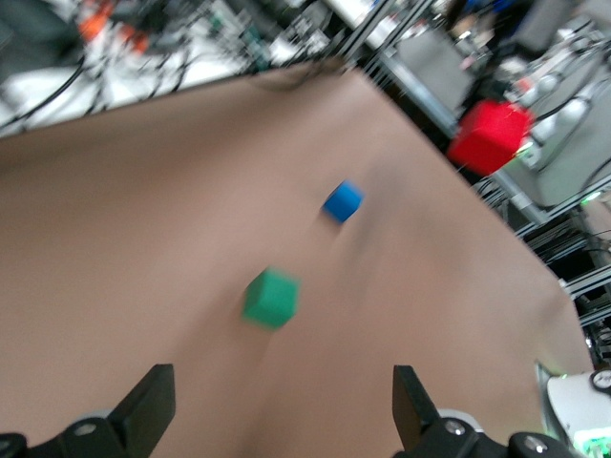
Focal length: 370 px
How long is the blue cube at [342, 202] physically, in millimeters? 75 mm
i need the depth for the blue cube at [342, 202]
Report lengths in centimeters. 67.7 cm
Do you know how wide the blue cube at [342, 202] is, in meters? 0.053 m
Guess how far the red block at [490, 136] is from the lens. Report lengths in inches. 12.2 in
